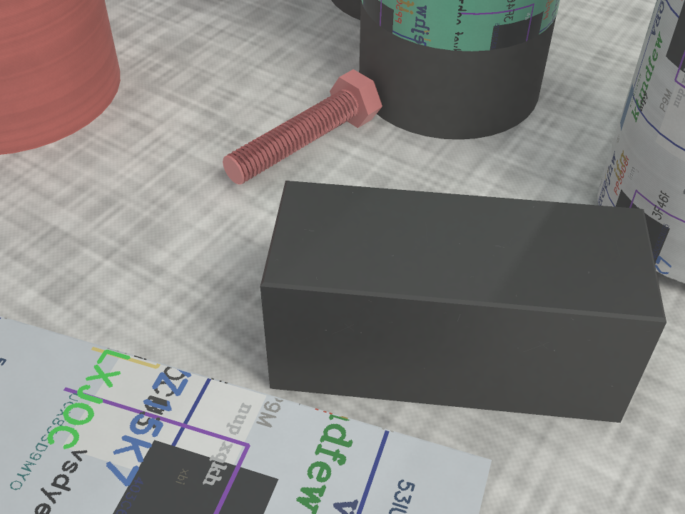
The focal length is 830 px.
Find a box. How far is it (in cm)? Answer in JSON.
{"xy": [460, 300], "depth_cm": 20.8}
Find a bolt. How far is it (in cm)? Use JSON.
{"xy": [307, 127], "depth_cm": 31.1}
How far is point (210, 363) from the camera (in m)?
0.252
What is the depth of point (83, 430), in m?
0.195
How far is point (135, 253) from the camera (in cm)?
28.3
